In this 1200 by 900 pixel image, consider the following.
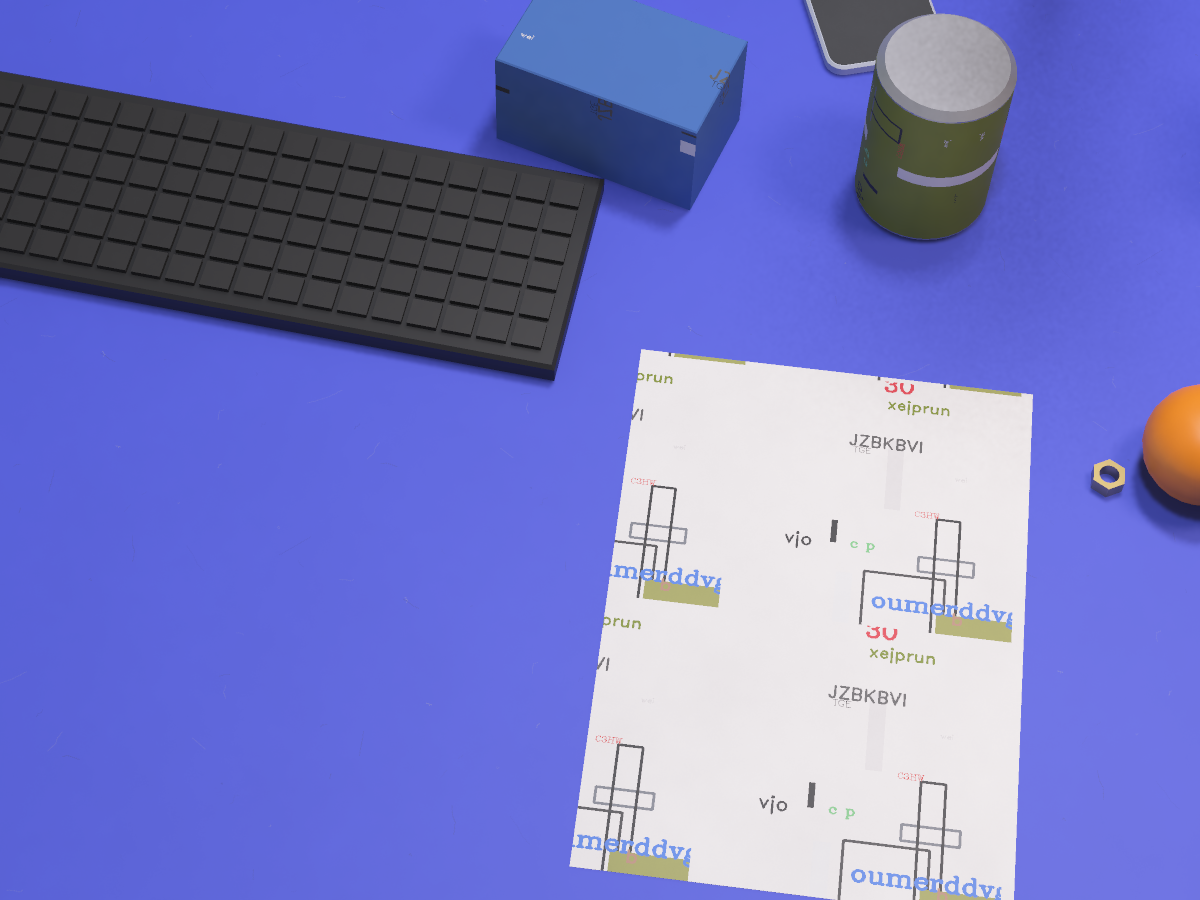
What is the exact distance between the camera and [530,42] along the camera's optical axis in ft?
4.376

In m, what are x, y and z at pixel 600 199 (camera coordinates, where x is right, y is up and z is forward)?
(0.000, 0.139, 1.357)

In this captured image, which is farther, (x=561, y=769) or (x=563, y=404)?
(x=563, y=404)

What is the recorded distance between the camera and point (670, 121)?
1.307m

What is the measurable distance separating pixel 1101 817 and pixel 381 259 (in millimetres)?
477

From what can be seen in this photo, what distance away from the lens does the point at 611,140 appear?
134.1 cm

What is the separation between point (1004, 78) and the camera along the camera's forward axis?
1.275 metres

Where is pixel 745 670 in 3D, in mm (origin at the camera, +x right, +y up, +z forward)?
(72, -109, 1215)

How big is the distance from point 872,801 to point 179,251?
474mm

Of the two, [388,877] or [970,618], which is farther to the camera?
[970,618]

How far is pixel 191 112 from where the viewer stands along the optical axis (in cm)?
137.4

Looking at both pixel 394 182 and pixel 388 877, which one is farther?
pixel 394 182

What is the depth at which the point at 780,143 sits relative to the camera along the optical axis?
1.389m

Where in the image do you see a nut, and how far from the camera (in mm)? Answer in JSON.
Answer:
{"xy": [1109, 470], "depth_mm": 1276}

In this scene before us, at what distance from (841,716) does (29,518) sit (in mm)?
424

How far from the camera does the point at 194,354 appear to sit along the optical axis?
4.284 feet

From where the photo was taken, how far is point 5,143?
4.447 feet

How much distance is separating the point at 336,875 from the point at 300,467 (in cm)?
22.6
